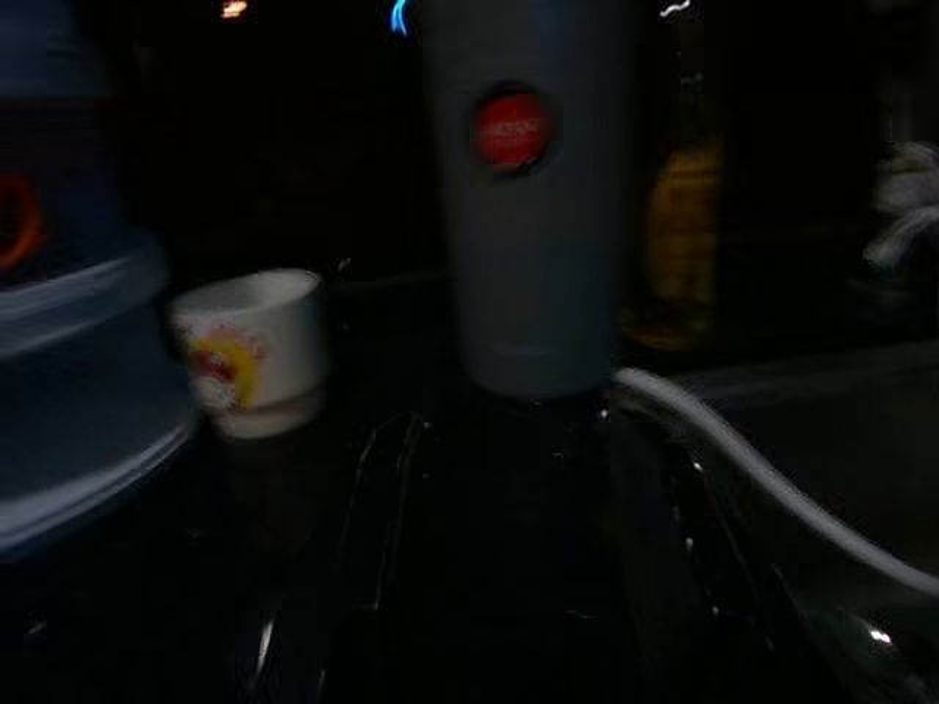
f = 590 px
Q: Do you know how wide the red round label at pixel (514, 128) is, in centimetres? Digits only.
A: 4.0
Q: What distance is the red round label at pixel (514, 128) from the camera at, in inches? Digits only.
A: 13.0
